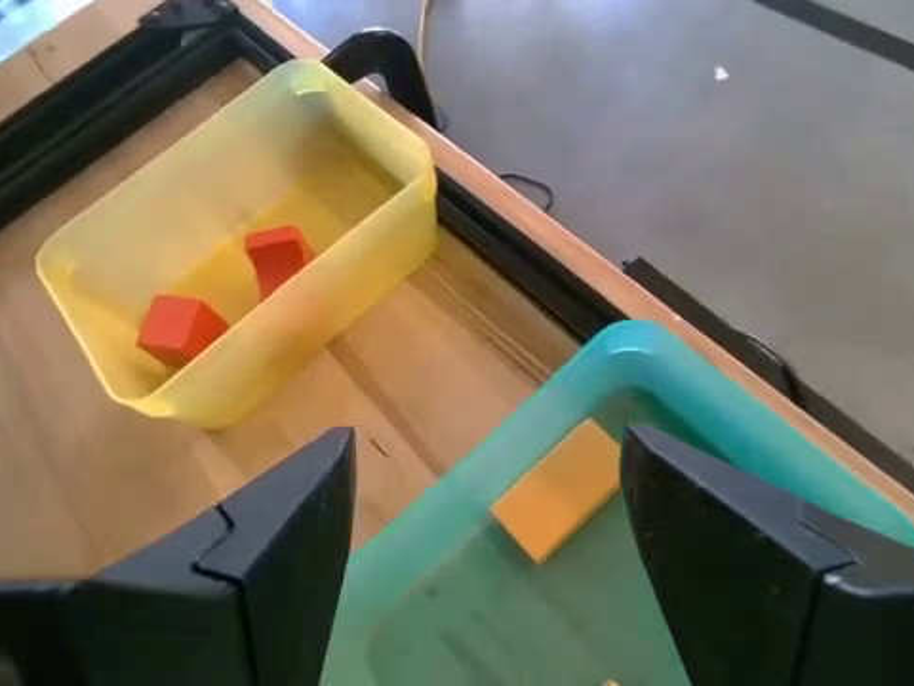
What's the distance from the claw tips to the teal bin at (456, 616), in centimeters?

About 18.6 centimeters from the teal bin at (456, 616).

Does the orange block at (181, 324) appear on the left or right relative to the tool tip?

Left, as far as I can tell.

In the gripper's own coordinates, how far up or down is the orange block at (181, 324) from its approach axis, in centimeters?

Move the gripper 4.7 centimeters down.

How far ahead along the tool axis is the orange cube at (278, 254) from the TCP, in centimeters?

The orange cube at (278, 254) is 24.0 centimeters ahead.

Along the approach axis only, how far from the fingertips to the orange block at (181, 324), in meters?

0.210 meters.

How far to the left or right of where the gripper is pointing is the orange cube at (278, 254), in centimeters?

Around 9.8 centimeters left.

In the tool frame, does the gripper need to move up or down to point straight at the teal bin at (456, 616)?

It's down.

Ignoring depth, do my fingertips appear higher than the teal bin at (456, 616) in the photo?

Yes.

